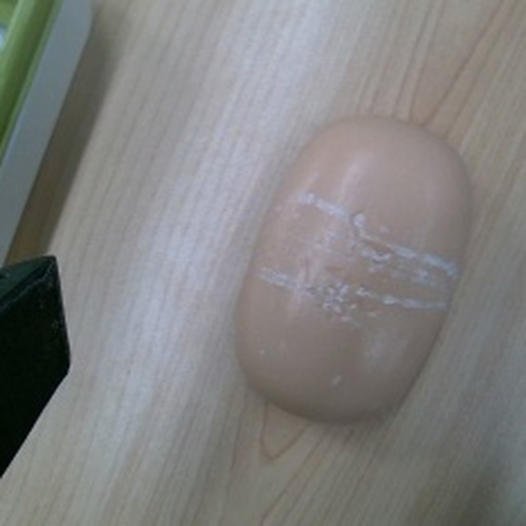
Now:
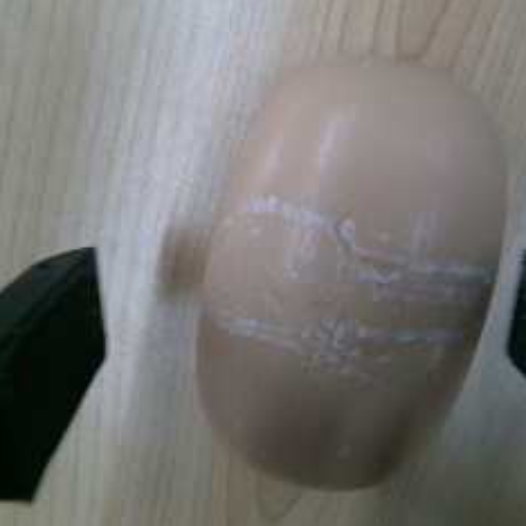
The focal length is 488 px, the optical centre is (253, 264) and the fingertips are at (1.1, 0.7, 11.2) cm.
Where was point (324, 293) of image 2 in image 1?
[337, 261]
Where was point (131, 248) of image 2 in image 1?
[200, 228]
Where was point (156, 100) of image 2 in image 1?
[237, 129]
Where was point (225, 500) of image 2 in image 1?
[235, 435]
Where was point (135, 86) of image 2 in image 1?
[225, 118]
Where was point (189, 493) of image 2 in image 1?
[207, 428]
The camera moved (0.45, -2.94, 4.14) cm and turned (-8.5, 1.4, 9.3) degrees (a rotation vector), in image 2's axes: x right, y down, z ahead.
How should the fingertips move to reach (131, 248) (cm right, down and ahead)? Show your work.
In image 1: (200, 228)
Lens distortion: small
Without the rotation = (200, 228) rotated by (8.5, -1.4, -9.3) degrees = (175, 164)
Parallax in y = 164 - 248 = -84 px
Pixels from centre = 164 - 264 = -100 px
Depth = (focal length × move down - pixels from centre × move ahead) / parallax = (488 × (-2.94) - (-100) × 4.14) / (-84) = (-1434.72 - (-414)) / (-84) = -1020.72 / (-84) = 12.2 cm
Right of the camera = (x - centre x) × depth / focal length = (131 - 253) × 12.2 / 488 = -3.0 cm
Down from the camera = (y - centre y) × depth / focal length = (248 - 264) × 12.2 / 488 = -0.4 cm
From the fingertips = (right, down, depth) - fingertips = (-3.0, -0.4, 12.2) - (1.1, 0.7, 11.2) = (-4.1, -1.1, 1.0) cm
Would the fingertips close on that exact spot? maybe
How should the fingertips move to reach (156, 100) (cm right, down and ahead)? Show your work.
In image 1: (237, 129)
Lens distortion: small
Without the rotation = (237, 129) rotated by (8.5, -1.4, -9.3) degrees = (195, 53)
Parallax in y = 53 - 100 = -47 px
Pixels from centre = 53 - 264 = -211 px
Depth = (focal length × move down - pixels from centre × move ahead) / parallax = (488 × (-2.94) - (-211) × 4.14) / (-47) = (-1434.72 - (-873.54)) / (-47) = -561.18 / (-47) = 11.9 cm
Right of the camera = (x - centre x) × depth / focal length = (156 - 253) × 11.9 / 488 = -2.4 cm
Down from the camera = (y - centre y) × depth / focal length = (100 - 264) × 11.9 / 488 = -4.0 cm
From the fingertips = (right, down, depth) - fingertips = (-2.4, -4.0, 11.9) - (1.1, 0.7, 11.2) = (-3.5, -4.7, 0.7) cm
Would the fingertips close on that exact spot? no
